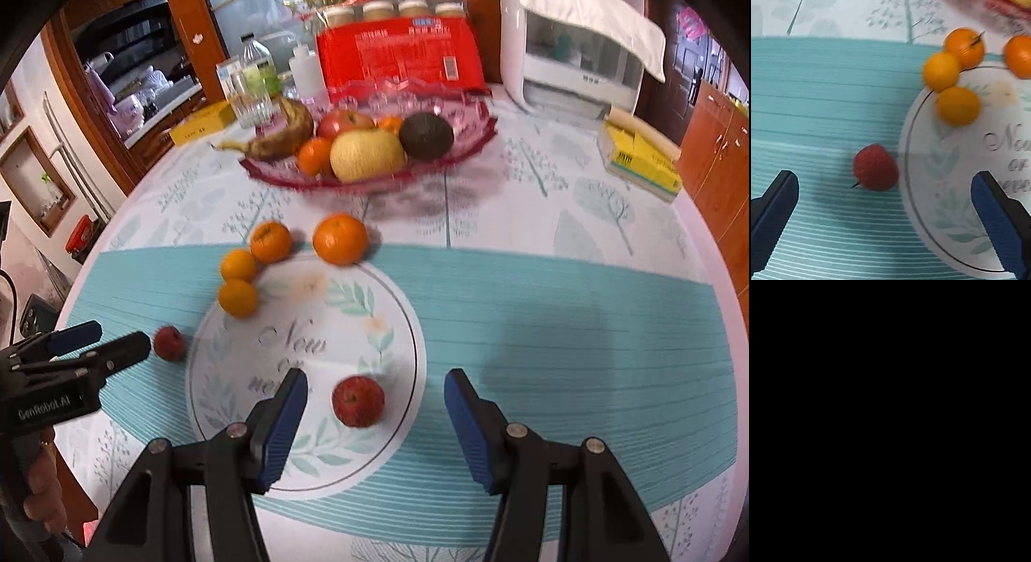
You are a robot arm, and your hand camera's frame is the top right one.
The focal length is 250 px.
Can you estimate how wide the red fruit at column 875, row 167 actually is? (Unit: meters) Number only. 0.03
